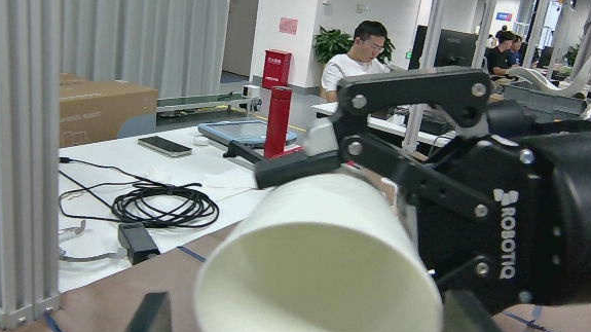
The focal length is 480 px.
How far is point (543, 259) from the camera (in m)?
0.20
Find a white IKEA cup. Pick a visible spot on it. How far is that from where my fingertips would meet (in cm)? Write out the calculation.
Where the fingertips would meet: pixel (312, 303), depth ~ 16.0 cm
White IKEA cup: pixel (318, 289), depth ~ 20.3 cm
Forward = object depth - fingertip depth = 20.3 - 16.0 = 4.3 cm
Right of the fingertips ~ 0.6 cm
Down from the fingertips ~ 0.9 cm
Straight-line distance = sqrt(forward**2 + right**2 + down**2) = sqrt(4.3**2 + 0.6**2 + 0.9**2) = 4.4 cm
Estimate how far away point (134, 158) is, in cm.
130.6
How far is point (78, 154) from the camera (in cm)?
128.2
